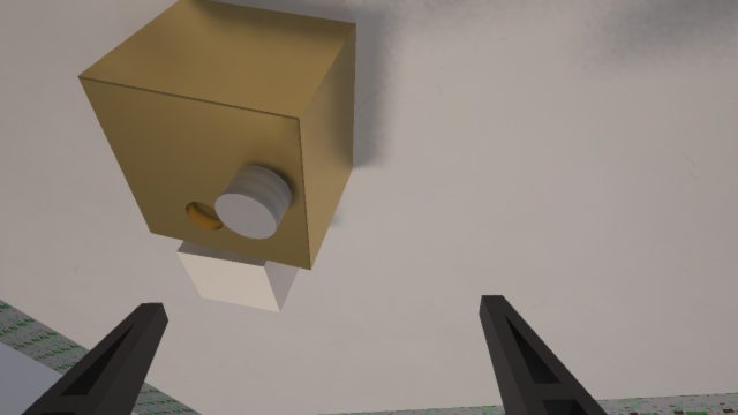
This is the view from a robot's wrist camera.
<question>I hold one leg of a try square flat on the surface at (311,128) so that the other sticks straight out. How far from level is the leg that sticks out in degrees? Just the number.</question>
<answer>0</answer>
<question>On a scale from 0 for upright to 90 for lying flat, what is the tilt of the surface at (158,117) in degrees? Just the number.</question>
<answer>90</answer>
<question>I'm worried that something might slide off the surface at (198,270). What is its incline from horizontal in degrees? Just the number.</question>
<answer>0</answer>
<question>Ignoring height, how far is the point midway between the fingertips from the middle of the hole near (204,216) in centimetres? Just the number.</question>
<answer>8</answer>
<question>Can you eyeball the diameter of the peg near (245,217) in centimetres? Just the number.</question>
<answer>2</answer>
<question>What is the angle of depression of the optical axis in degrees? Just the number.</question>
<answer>42</answer>
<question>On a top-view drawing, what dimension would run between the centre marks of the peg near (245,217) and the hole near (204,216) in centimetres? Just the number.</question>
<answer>4</answer>
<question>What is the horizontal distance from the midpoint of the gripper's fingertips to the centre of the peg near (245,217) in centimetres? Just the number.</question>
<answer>4</answer>
